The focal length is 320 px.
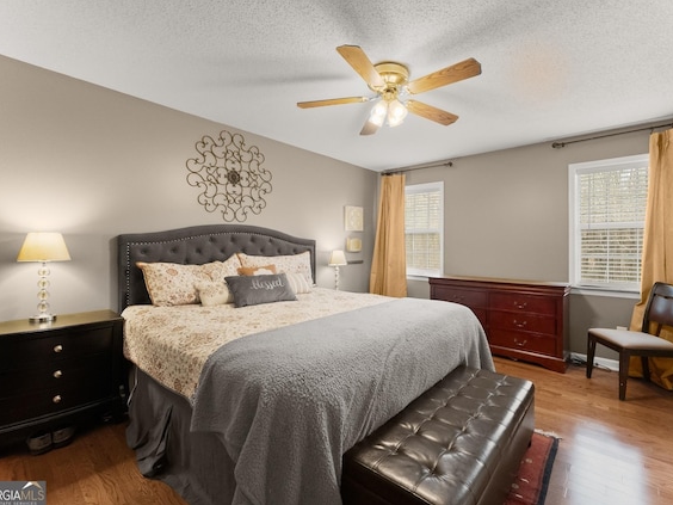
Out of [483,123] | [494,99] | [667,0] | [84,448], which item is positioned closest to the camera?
[667,0]

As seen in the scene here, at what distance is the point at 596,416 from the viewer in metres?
2.30

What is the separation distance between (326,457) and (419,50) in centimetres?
221

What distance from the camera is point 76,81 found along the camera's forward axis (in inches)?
98.6

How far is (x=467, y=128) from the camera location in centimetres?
323

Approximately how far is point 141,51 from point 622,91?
346cm

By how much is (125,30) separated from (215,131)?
53.2 inches

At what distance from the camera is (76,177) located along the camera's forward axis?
2517mm

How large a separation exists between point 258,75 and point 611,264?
3.87m

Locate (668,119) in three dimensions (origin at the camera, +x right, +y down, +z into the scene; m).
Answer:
(3.10, -1.23, 2.81)

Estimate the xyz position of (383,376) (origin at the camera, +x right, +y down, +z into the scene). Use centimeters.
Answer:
(22, 57, 147)

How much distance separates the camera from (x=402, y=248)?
4.74 m

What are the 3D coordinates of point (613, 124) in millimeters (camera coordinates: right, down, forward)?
(2728, -1252, 2990)

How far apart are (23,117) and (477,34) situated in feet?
9.94

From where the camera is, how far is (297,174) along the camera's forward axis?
13.3 ft

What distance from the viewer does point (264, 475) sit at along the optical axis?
3.71 feet

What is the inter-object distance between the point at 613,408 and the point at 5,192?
15.3ft

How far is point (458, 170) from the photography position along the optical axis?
169 inches

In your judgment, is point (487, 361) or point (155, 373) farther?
point (487, 361)

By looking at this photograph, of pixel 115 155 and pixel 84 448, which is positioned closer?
pixel 84 448

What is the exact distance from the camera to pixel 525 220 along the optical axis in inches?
147

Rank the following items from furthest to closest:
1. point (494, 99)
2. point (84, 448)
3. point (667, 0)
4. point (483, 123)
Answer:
point (483, 123)
point (494, 99)
point (84, 448)
point (667, 0)

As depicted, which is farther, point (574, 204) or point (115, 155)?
point (574, 204)
